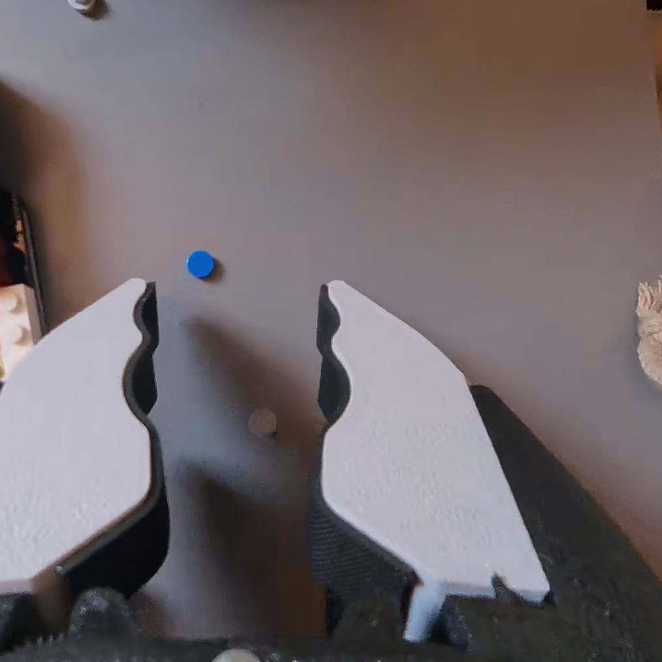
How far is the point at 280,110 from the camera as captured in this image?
16.4 centimetres

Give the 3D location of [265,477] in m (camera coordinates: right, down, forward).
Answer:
(-0.021, 0.044, 0.156)

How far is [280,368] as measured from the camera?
6.28 inches

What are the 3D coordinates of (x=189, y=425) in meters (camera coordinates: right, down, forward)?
(-0.043, 0.028, 0.151)

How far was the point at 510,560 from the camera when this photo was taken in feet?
0.23

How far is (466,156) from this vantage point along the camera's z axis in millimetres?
180

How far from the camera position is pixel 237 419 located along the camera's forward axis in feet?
0.51

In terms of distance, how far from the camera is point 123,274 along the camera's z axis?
14.7cm

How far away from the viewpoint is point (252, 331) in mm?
158

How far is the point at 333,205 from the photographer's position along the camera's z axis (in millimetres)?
167

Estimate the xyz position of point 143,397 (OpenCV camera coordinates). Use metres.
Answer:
(-0.038, 0.013, 0.100)

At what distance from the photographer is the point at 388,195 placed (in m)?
0.17
